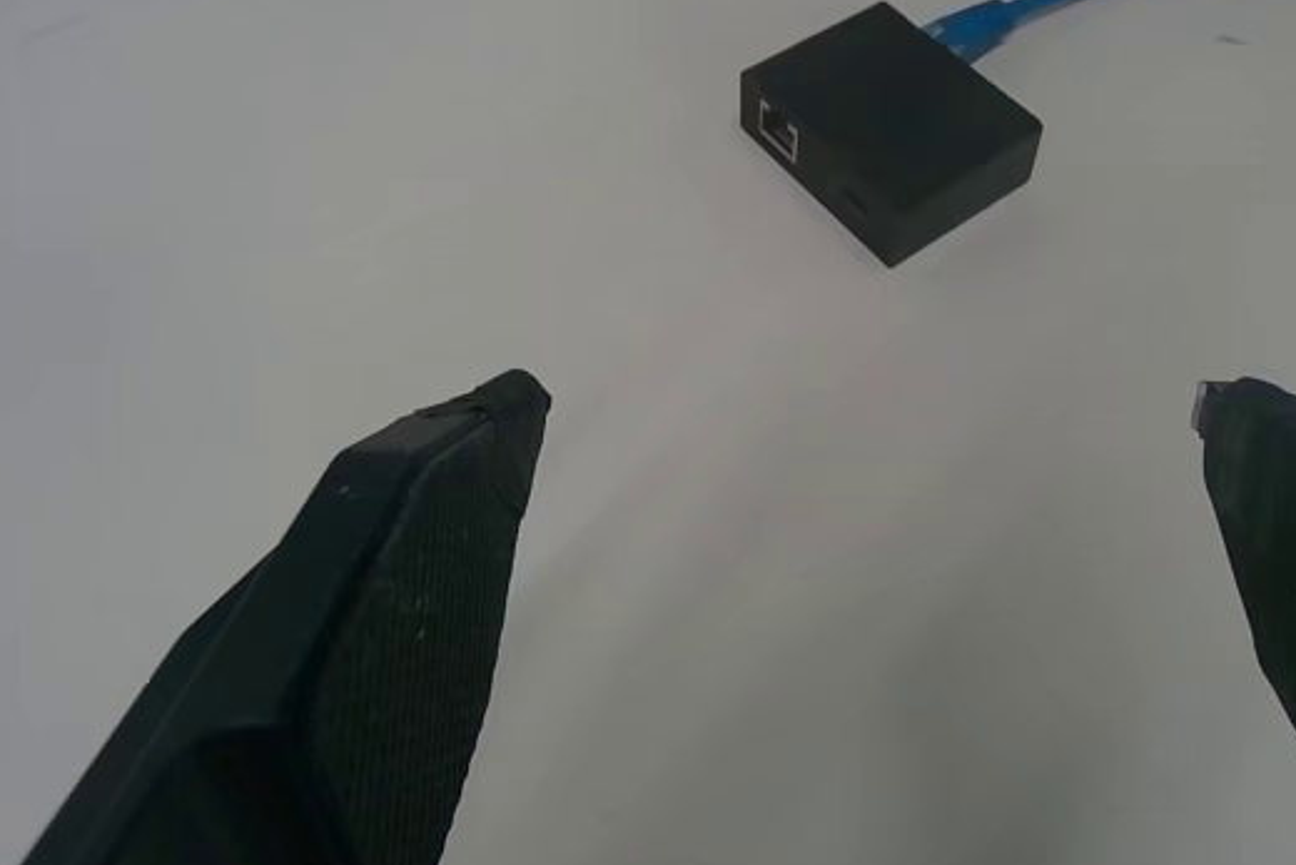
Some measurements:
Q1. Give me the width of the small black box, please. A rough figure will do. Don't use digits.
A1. Sixty millimetres.

